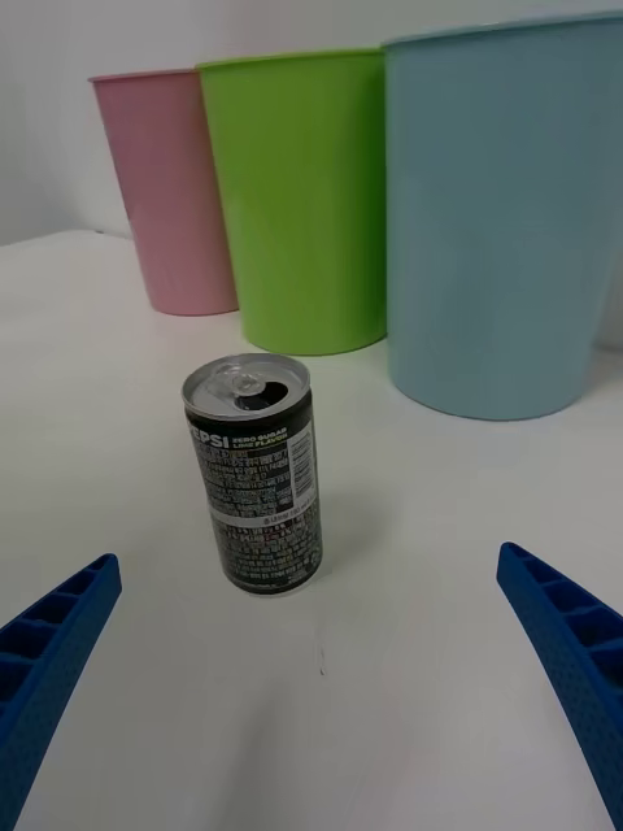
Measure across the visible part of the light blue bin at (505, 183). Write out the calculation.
Actual size ≈ 22.1 cm
Edges: (504, 26), (507, 418)
Size in the image = √((507 − 504)² + (418 − 26)²) = 392 px
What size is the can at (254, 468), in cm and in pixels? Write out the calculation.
Actual size ≈ 11.3 cm
Edges: (242, 354), (269, 593)
Size in the image = √((269 − 242)² + (593 − 354)²) = 241 px
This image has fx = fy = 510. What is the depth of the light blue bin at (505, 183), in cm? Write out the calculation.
Depth = focal length × actual size / size in the image = 510 × 22.1 / 392 = 28.8 cm
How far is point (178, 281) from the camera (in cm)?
53.4
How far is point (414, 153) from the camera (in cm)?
29.4
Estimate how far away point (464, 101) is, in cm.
25.8
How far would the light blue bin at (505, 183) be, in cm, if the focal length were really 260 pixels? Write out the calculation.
Depth = focal length × actual size / size in the image = 260 × 22.1 / 392 = 14.7 cm
